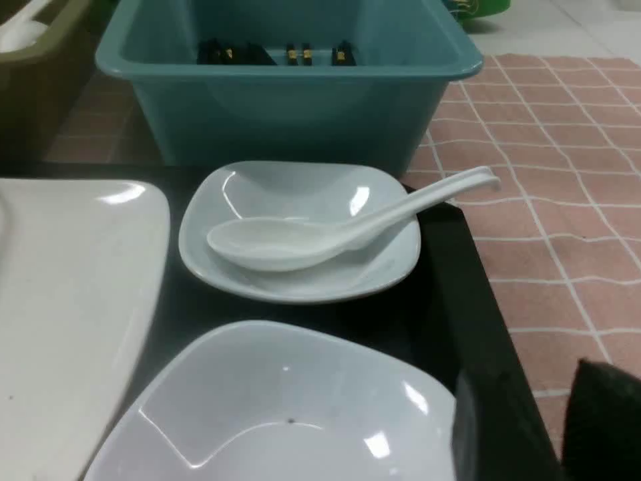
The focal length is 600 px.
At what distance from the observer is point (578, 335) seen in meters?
0.320

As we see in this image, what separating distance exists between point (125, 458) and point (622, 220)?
345mm

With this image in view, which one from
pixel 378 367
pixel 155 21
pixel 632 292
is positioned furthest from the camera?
pixel 155 21

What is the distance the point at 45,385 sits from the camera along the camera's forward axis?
26.6cm

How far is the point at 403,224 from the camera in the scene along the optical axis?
0.344m

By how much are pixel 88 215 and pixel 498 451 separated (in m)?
0.317

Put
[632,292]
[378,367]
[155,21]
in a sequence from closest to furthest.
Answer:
1. [378,367]
2. [632,292]
3. [155,21]

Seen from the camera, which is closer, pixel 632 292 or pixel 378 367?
pixel 378 367

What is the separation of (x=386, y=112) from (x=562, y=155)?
182 millimetres

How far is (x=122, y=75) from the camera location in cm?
34.1

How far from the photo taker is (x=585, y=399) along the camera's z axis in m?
0.096

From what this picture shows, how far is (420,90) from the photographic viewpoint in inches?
14.35

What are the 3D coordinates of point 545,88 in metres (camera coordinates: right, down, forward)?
(0.212, -0.143, 0.578)

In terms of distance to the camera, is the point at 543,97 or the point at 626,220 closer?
the point at 626,220

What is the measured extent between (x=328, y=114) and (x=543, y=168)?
7.37 inches

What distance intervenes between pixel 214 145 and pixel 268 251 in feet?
0.292

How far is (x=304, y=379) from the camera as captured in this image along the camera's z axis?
264 mm

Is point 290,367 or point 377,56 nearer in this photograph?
point 290,367

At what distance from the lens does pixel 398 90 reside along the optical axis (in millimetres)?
361

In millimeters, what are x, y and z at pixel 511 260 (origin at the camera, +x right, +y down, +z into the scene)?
(116, 12, 368)

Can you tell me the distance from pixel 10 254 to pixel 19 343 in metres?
0.069

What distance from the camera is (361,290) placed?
0.285 metres

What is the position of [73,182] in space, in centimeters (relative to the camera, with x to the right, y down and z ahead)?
(-14.9, -3.5, 36.6)
